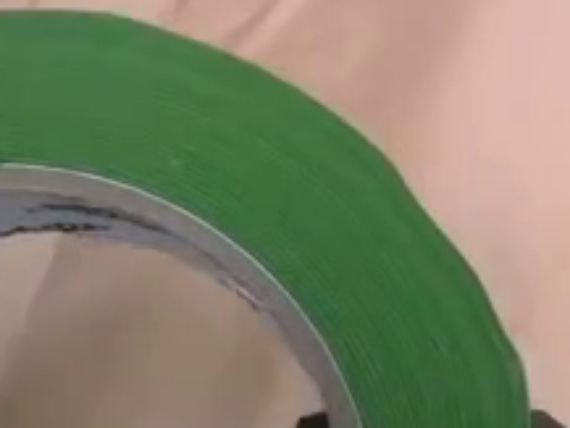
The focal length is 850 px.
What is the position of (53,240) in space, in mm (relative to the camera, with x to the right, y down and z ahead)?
(-46, 6, 176)

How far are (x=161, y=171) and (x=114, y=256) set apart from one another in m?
0.081

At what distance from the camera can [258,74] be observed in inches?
3.85

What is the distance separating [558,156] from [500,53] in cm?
2.6

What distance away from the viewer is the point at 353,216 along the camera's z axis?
9.4cm

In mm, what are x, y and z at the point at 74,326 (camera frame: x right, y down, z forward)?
(-41, 23, 169)

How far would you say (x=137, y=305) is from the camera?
0.170 meters

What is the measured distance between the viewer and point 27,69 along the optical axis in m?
0.099

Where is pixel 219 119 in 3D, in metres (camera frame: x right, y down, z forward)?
(-0.007, -0.010, 0.097)

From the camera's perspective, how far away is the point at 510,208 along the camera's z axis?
17.1cm

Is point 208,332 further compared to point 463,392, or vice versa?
point 208,332

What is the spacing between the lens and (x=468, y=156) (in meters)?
0.176

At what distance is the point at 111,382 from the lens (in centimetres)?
16.5

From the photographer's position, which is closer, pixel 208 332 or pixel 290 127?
pixel 290 127

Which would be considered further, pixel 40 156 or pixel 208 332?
pixel 208 332

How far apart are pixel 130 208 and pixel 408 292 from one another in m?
0.032

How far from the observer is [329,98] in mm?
182

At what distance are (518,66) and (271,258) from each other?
0.108 m

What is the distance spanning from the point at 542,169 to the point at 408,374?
9.5 centimetres

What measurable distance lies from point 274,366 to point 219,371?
0.035ft

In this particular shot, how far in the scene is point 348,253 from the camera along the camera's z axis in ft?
0.307
